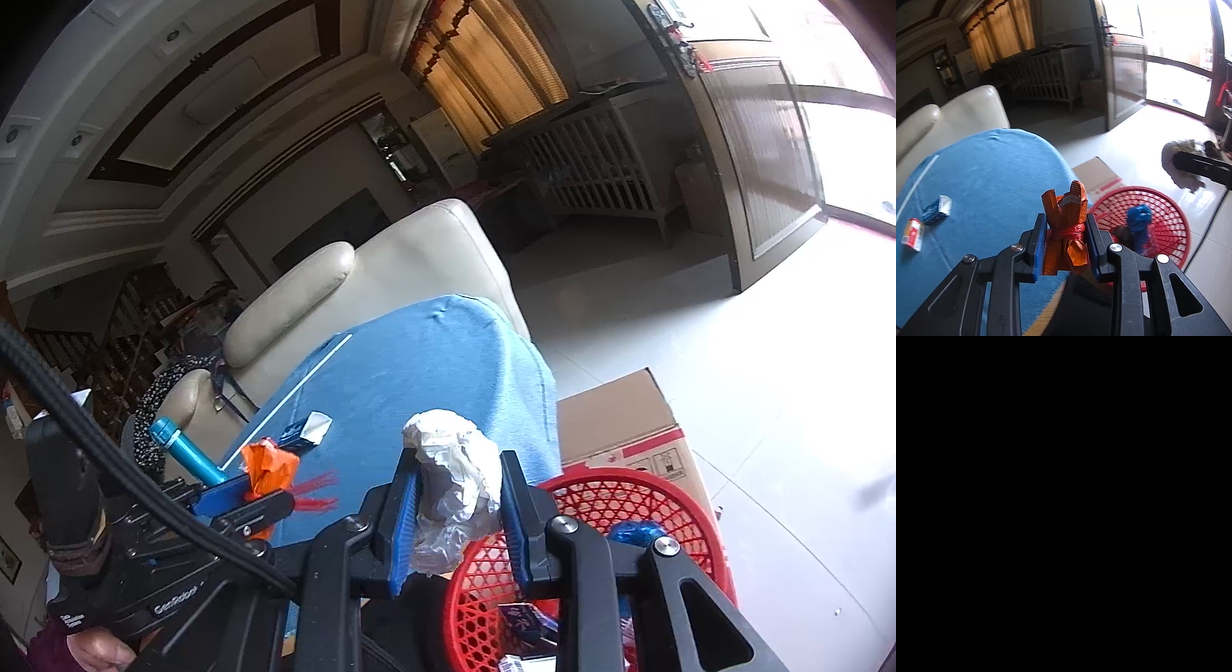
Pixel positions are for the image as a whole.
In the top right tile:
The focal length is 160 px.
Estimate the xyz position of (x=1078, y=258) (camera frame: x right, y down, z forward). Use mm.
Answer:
(9, 58, 91)

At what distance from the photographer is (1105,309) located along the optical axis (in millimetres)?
189

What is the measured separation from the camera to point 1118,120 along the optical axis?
156.6 centimetres

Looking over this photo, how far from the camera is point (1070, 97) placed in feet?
5.944

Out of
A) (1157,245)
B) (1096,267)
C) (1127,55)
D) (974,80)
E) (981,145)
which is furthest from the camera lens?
(974,80)

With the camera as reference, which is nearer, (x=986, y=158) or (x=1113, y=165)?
(x=986, y=158)

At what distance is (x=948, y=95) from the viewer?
10.724 ft

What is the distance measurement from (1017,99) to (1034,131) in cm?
103.9

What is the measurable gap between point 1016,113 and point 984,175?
7.428 feet

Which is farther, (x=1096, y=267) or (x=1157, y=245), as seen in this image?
(x=1157, y=245)

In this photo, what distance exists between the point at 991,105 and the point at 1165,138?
1.528 metres

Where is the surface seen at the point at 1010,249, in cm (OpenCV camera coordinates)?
(-2.9, 4.4, 7.4)

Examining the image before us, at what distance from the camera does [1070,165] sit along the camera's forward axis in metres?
1.293

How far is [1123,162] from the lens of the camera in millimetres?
1206

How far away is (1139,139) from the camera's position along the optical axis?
4.545ft

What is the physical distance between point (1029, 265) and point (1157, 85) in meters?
2.518

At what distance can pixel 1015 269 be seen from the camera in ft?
0.212
